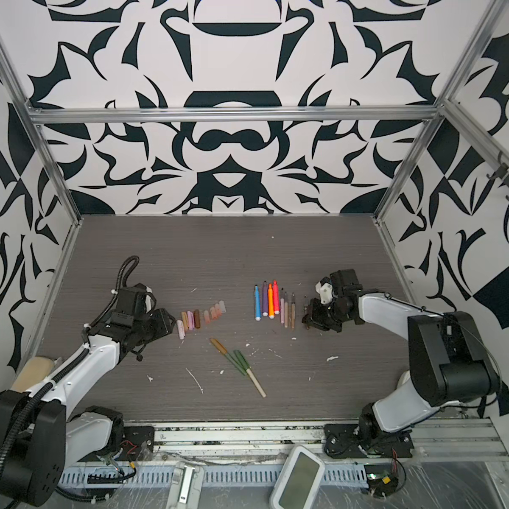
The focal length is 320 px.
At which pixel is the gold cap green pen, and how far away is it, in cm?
(215, 343), 90.7 cm
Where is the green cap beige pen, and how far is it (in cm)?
(240, 358), 87.8 cm
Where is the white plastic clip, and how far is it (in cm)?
(185, 490), 67.6 cm
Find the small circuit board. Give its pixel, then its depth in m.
(382, 479), 0.715 m
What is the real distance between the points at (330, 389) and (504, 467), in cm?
39.4
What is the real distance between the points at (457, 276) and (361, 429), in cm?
51.1
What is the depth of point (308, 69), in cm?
87.2
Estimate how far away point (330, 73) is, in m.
0.88
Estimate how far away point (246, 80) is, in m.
0.89
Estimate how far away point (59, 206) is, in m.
1.17
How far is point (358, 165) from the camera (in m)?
1.12
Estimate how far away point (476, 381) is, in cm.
46.3
